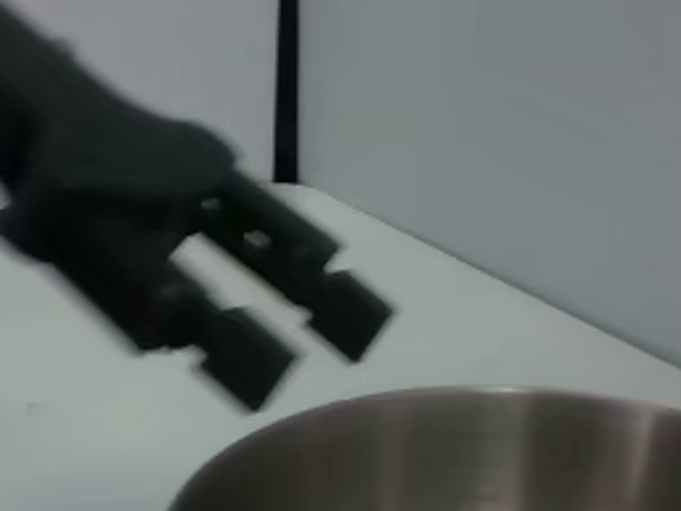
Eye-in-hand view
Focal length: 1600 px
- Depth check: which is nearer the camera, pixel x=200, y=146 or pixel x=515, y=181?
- Pixel x=200, y=146
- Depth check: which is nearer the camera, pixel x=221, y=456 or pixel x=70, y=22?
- Pixel x=221, y=456
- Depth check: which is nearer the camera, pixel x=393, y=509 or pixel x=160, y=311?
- Pixel x=160, y=311
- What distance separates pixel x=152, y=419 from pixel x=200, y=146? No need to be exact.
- ~0.28 m
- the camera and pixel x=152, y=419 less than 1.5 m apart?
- Yes
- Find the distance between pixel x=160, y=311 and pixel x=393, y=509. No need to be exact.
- ~0.15 m
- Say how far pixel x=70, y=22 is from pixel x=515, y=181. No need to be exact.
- ~0.26 m
